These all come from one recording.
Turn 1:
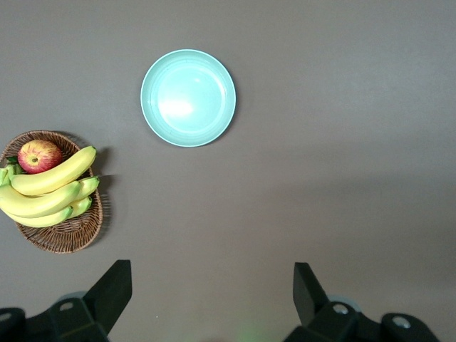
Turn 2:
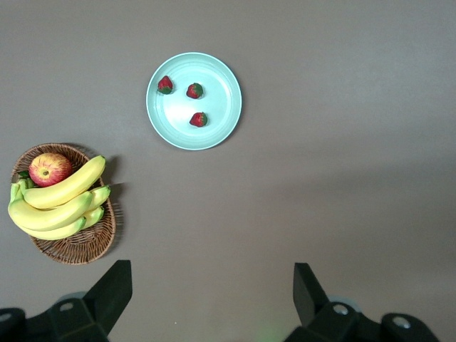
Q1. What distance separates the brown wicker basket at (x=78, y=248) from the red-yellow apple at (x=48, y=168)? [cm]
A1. roughly 20.6 centimetres

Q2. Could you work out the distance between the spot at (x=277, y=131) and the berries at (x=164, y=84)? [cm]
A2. roughly 25.7 centimetres

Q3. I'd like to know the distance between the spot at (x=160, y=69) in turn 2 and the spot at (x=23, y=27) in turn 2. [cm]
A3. roughly 30.3 centimetres

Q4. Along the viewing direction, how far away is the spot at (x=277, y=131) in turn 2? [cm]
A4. roughly 60.6 centimetres

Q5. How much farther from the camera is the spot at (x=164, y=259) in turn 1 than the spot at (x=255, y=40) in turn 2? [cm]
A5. 8.8 centimetres

